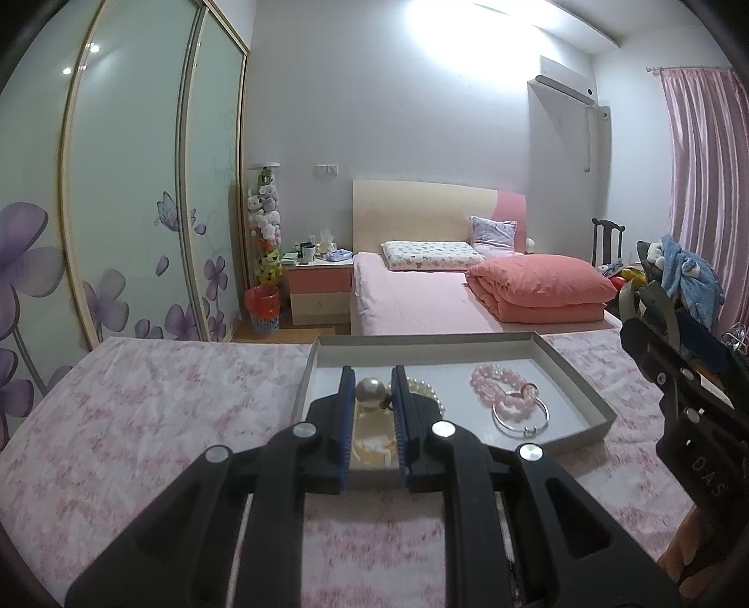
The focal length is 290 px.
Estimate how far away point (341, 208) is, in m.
2.098
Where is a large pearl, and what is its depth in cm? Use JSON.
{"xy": [369, 389], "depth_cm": 11.5}
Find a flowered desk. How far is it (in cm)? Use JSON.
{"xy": [164, 412], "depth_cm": 25.3}
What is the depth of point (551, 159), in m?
2.055
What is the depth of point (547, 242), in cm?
233.6
